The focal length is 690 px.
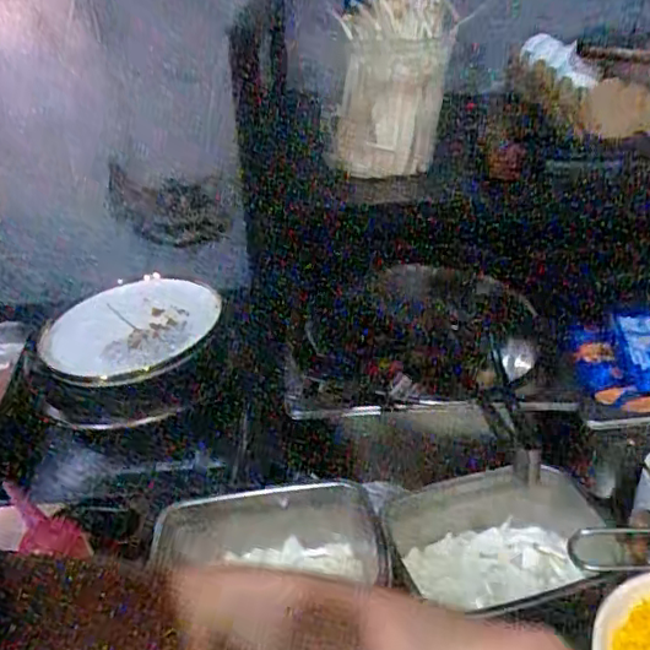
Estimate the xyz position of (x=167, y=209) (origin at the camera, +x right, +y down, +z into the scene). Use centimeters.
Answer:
(-21.0, -15.4, 91.8)

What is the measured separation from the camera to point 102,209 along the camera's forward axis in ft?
3.133

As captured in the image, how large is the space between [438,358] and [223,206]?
0.335 m

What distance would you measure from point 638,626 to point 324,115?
458 millimetres

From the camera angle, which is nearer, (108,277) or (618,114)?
(618,114)

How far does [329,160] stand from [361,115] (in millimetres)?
106

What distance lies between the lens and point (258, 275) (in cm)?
90.0

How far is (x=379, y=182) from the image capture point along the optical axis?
611mm

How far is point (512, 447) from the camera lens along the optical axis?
0.630m

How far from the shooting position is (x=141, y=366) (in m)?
0.744

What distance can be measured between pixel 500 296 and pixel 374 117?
1.070 ft

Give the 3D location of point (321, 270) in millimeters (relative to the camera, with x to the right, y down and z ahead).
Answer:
(-4, -66, 829)

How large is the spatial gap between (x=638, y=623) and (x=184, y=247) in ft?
2.274

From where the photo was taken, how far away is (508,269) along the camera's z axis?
2.460 ft

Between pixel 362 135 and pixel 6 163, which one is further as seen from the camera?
pixel 6 163

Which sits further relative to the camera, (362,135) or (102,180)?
(102,180)

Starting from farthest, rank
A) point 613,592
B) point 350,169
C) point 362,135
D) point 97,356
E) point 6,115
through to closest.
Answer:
point 6,115, point 97,356, point 350,169, point 362,135, point 613,592

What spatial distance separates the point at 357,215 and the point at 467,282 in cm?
17.0

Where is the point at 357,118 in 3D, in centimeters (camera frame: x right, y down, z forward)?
(2.7, -16.9, 56.3)

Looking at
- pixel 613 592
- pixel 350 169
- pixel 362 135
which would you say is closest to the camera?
pixel 613 592

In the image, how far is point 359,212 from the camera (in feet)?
2.286

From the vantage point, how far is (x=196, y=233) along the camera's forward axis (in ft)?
3.001

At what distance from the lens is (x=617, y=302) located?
0.746 m
